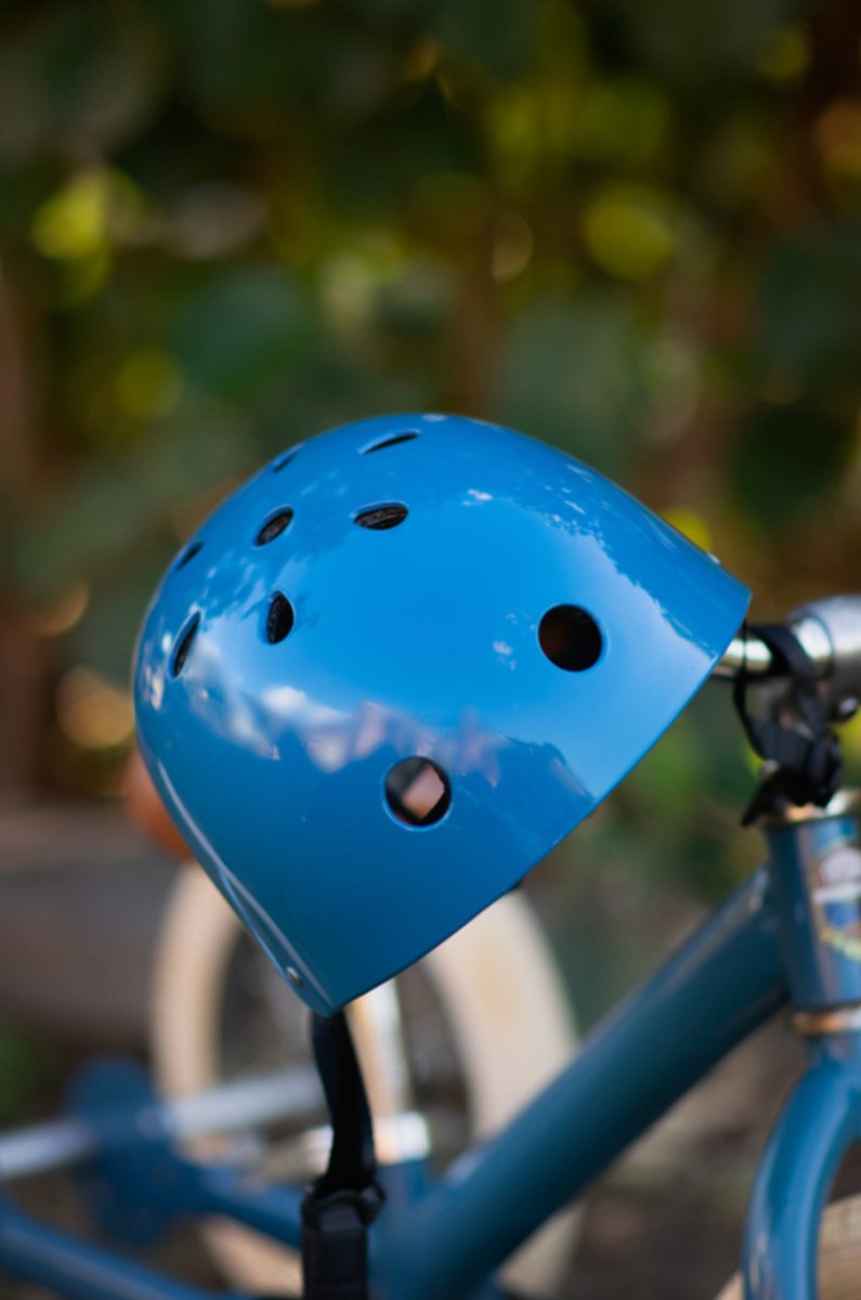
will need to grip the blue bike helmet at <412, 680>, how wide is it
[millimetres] approximately 193 millimetres
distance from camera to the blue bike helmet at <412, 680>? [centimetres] approximately 86.8 centimetres
